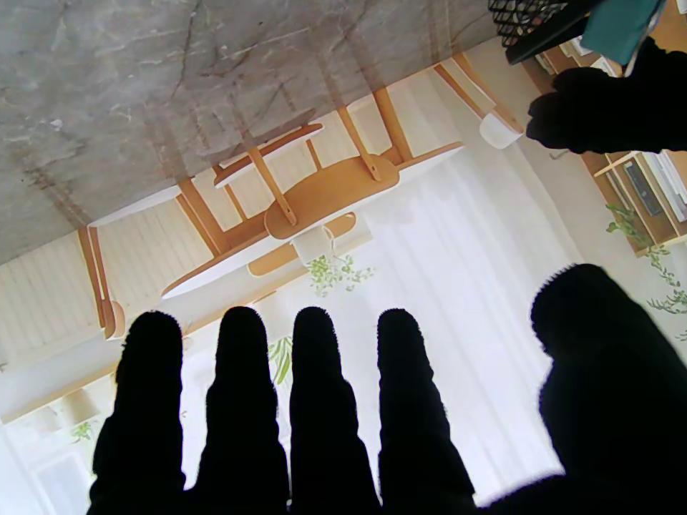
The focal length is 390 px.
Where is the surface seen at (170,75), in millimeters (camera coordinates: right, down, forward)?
(-105, -111, 236)

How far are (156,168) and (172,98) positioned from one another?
0.149 m

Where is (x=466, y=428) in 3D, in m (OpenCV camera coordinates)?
(0.143, 0.199, 0.454)

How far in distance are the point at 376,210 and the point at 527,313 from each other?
22.2 cm

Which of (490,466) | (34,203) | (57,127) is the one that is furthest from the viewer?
(490,466)

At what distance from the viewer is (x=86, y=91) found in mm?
210

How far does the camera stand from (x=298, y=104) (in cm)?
40.4

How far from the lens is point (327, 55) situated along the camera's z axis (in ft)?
1.053

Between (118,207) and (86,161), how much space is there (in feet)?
0.625

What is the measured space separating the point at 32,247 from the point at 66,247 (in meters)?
0.034

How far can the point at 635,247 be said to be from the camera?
495 mm

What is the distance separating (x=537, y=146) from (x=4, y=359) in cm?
70.6

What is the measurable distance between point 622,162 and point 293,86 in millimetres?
440

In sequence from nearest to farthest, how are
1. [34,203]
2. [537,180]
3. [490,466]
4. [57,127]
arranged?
[57,127], [34,203], [490,466], [537,180]

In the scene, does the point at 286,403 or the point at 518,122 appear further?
the point at 518,122

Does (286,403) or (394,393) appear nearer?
(394,393)

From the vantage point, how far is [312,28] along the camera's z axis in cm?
26.3

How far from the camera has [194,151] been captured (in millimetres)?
397

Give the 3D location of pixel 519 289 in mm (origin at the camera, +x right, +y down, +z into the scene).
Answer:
(214, 39, 478)

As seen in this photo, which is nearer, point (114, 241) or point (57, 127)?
point (57, 127)

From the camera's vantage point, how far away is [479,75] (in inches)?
20.43

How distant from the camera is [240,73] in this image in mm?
278

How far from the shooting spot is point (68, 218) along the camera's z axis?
0.413 metres
